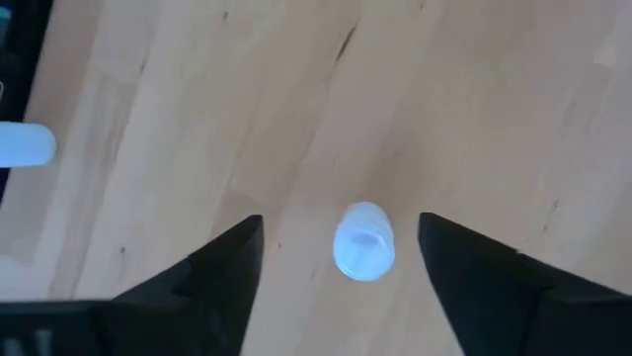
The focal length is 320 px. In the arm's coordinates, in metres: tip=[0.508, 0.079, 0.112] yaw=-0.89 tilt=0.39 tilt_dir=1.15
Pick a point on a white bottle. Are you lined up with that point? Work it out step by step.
White bottle: at (364, 240)
Spot straight below the gripper: (360, 199)
Gap right in the picture: about 0.005 m
Gap up in the picture: about -0.014 m
Picture right, in the arm's axes = (cos(yaw), sin(yaw)) = (cos(-0.89), sin(-0.89)) = (0.629, -0.777)
Picture up, in the arm's axes = (-sin(yaw), cos(yaw)) = (0.777, 0.629)
Move = gap right * picture right + gap up * picture up = 0.005 * (0.629, -0.777) + (-0.014) * (0.777, 0.629) = (-0.008, -0.013) m
New position = tip + move = (0.508, 0.079) + (-0.008, -0.013) = (0.500, 0.066) m
Distance to move = sqrt((-0.008)^2 + (-0.013)^2) = 0.015 m
Lined up (within 0.02 m)? 0.015 < 0.02, so yes
